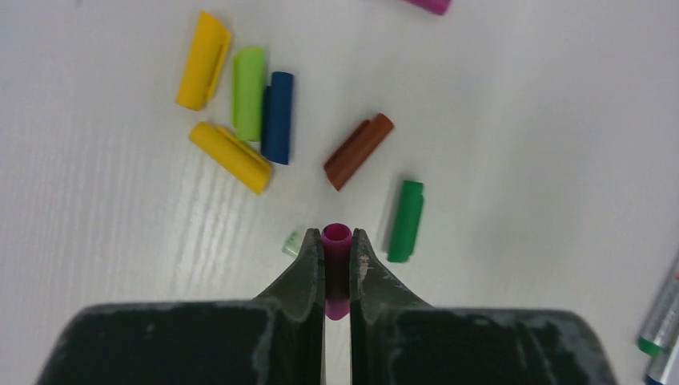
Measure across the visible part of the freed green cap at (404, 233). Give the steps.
Real size: about 4.1 cm
Edge pixels: (398, 262), (415, 182)
Size in pixels = sqrt((415 - 398)^2 + (262 - 182)^2) = 82 px
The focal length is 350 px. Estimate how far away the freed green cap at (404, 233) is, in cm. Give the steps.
Distance from the camera = focal length * real size / size in pixels = 350 * 4.1 / 82 = 17.5 cm
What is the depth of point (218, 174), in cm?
16.8
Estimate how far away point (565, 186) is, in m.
0.189
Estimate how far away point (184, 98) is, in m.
0.154
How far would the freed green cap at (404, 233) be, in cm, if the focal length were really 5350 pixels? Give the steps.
Distance from the camera = focal length * real size / size in pixels = 5350 * 4.1 / 82 = 267.5 cm
